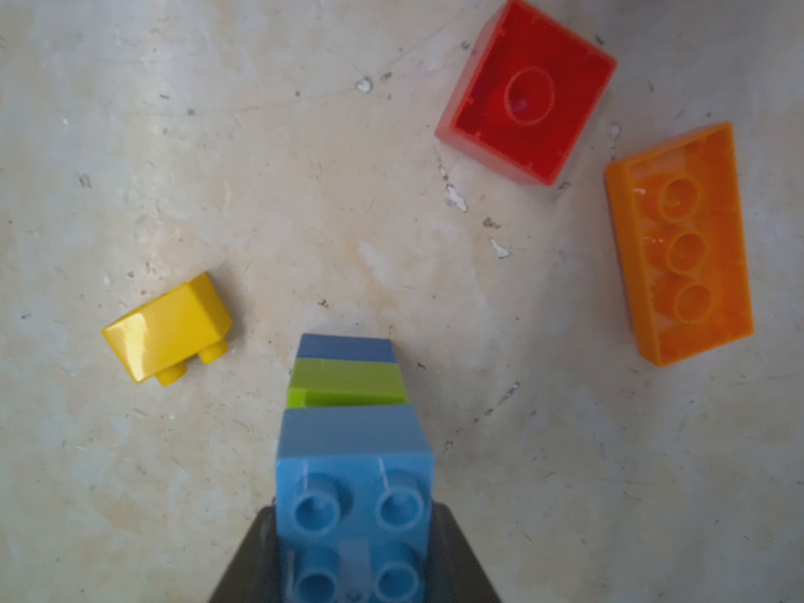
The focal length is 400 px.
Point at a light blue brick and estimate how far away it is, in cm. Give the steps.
Location: (354, 455)
Opposite edges: (276, 513), (430, 513)
Apparent size = 430 − 276 = 154 px
Physical size ≈ 3.1 cm
Depth = focal length × physical size / apparent size = 400 × 3.1 / 154 = 8.1 cm
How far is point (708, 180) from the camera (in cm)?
12.1
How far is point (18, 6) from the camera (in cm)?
11.6
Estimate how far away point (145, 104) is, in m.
0.123
